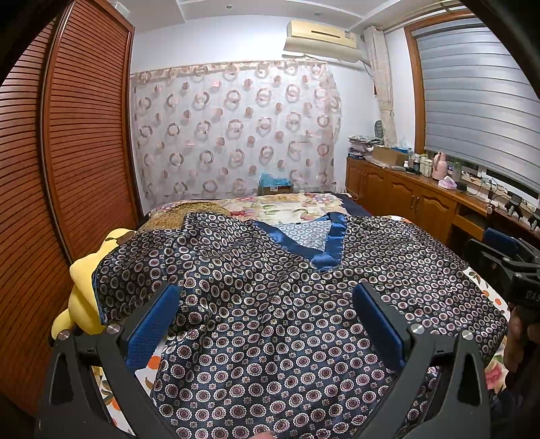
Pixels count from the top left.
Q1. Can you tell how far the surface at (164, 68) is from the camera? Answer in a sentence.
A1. The camera sees the surface at (164, 68) at a depth of 1.44 meters.

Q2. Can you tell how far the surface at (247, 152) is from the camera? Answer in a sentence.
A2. The camera sees the surface at (247, 152) at a depth of 1.95 meters.

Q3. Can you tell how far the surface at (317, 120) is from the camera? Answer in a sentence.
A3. The camera sees the surface at (317, 120) at a depth of 1.87 meters.

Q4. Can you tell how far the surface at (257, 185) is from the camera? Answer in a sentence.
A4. The camera sees the surface at (257, 185) at a depth of 2.09 meters.

